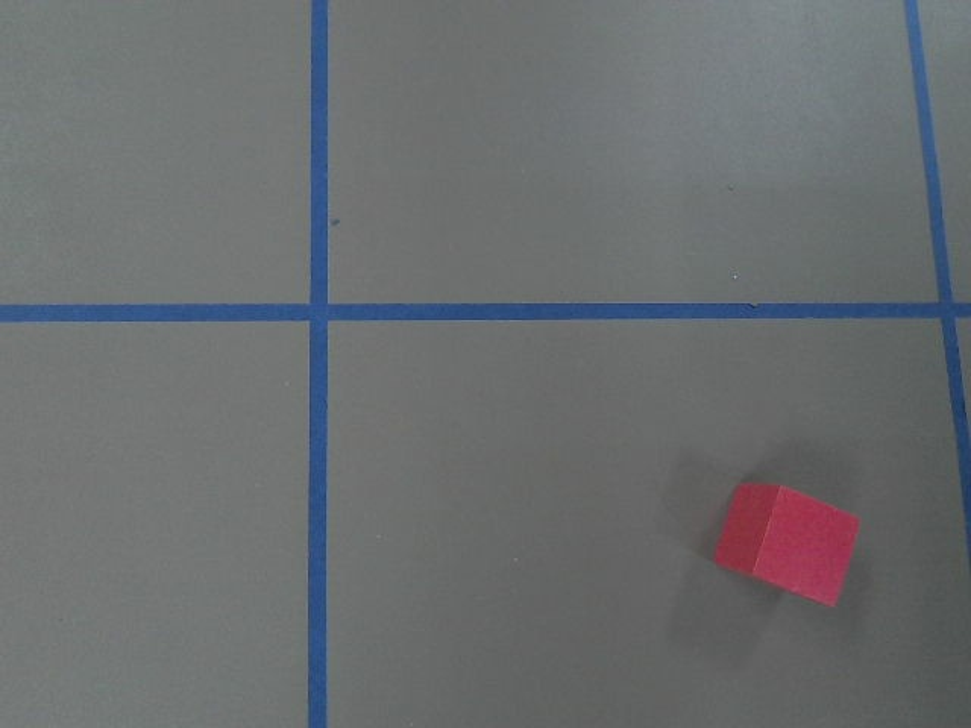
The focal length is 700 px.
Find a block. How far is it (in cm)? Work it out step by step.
Location: (786, 539)
Opposite edges: (772, 583), (805, 495)
Apparent span = √((805 - 772)² + (583 - 495)²) = 94 px
Actual span ≈ 5.1 cm
Depth = focal length × actual span / apparent span = 700 × 5.1 / 94 = 38.0 cm
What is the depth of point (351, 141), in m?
0.433
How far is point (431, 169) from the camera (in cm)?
43.6
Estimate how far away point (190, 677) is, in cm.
38.5
